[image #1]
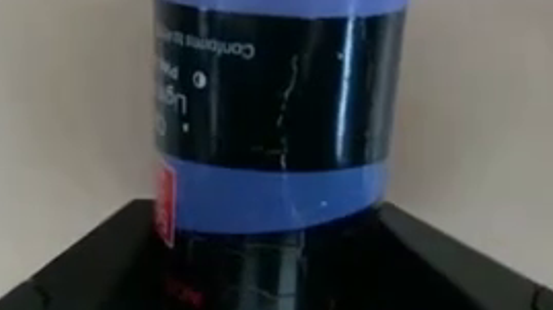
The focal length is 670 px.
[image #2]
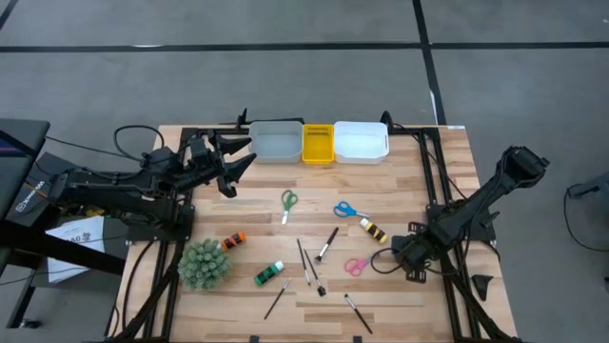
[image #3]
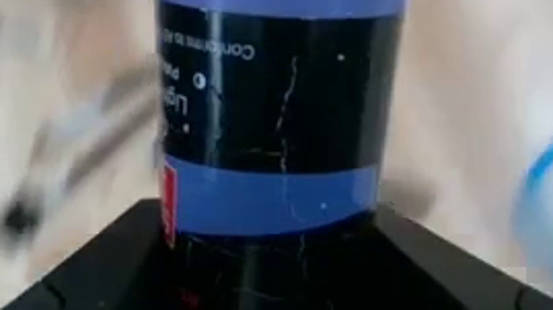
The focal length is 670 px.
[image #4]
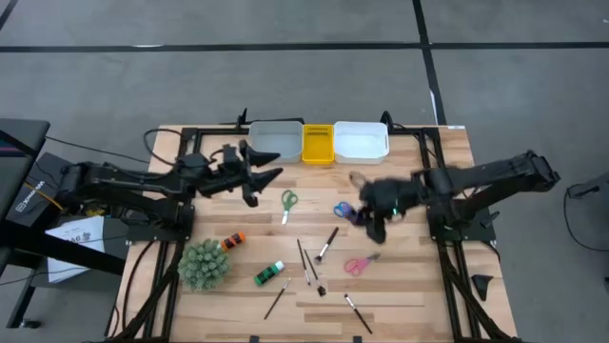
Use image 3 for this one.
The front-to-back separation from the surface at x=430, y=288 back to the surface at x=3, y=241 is 10.9 in.
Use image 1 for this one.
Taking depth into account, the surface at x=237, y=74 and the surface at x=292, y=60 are 0.3 in apart.
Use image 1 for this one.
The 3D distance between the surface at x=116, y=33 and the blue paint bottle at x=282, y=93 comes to 1.7 in.
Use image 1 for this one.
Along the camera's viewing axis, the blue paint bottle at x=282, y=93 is 3.1 in out.
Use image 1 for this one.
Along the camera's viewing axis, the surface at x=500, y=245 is 4.8 in out.
